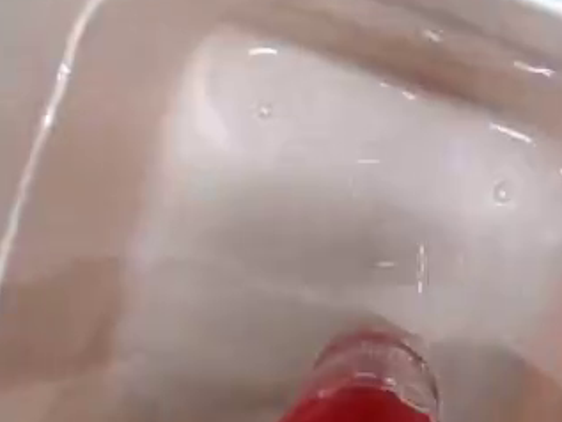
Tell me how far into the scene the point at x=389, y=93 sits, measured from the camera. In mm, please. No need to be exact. 306 millimeters
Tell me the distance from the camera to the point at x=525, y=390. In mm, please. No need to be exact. 301 millimeters
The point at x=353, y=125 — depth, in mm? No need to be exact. 311 millimeters
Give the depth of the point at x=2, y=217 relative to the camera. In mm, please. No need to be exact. 239 millimeters
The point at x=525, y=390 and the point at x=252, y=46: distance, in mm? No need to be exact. 199 millimeters
